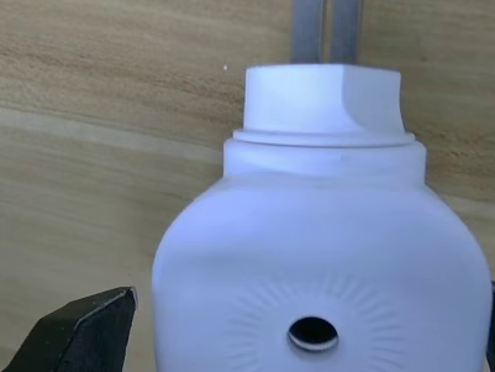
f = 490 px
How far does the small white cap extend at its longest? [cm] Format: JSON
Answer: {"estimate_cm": 3}
